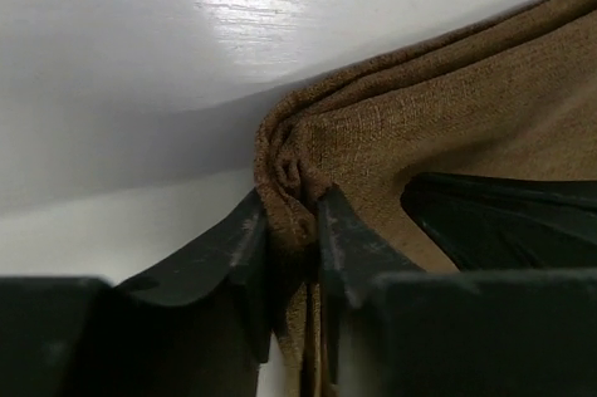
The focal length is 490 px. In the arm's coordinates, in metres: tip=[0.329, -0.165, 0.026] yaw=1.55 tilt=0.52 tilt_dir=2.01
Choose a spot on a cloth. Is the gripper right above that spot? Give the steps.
Cloth: at (544, 91)
Spot straight below the gripper: (277, 158)
Error right in the image ≈ 0.101 m
Error up in the image ≈ 0.006 m
Image right, in the arm's axes = (cos(yaw), sin(yaw)) = (cos(1.55), sin(1.55)) = (0.021, 1.000)
Image up, in the arm's axes = (-sin(yaw), cos(yaw)) = (-1.000, 0.021)
Move = error right · image right + error up · image up = 0.101 · (0.021, 1.000) + 0.006 · (-1.000, 0.021) = (-0.004, 0.101) m
New position = tip + move = (0.329, -0.165) + (-0.004, 0.101) = (0.325, -0.064) m
Distance to move = √((-0.004)² + 0.101²) = 0.101 m
Lined up (within 0.02 m)? 0.101 ≥ 0.02, so no
